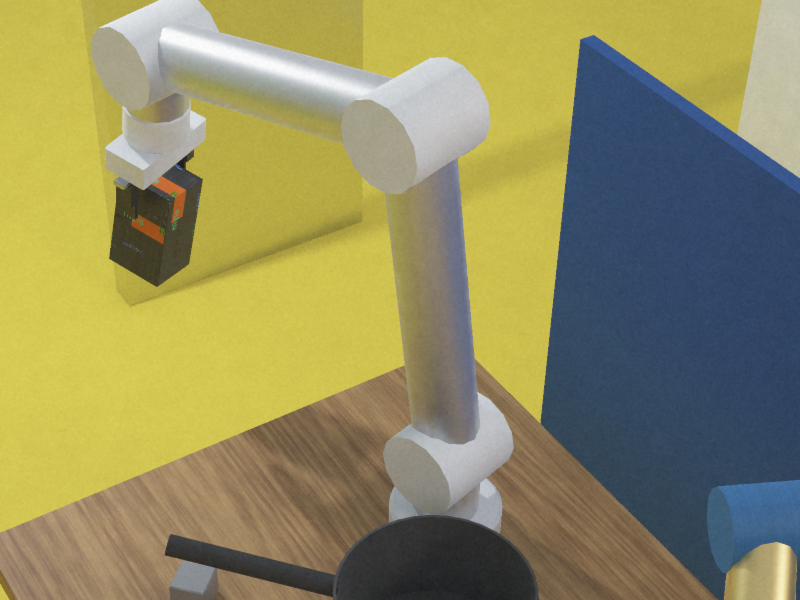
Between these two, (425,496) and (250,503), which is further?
(250,503)

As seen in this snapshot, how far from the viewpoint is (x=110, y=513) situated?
174.4cm

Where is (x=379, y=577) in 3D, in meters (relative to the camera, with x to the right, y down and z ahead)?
(-0.021, 0.288, 1.623)

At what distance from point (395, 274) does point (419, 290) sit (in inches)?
1.28

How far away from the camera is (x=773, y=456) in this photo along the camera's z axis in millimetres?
1764

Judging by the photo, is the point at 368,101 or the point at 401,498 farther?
the point at 401,498

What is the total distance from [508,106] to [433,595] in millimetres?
2448

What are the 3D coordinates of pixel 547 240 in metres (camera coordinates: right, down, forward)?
(0.332, -0.134, 3.526)

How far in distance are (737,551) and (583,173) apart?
2.779ft

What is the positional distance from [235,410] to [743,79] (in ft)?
5.79

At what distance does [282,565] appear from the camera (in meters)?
1.53

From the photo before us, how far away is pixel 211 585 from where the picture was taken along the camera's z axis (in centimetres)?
163.0

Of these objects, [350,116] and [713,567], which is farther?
[713,567]

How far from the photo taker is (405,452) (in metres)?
1.63

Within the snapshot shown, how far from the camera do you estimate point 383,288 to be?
3382 mm

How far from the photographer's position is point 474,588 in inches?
64.68

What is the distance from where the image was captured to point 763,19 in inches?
136.33

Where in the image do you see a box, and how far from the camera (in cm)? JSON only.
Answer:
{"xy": [158, 227], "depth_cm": 182.4}
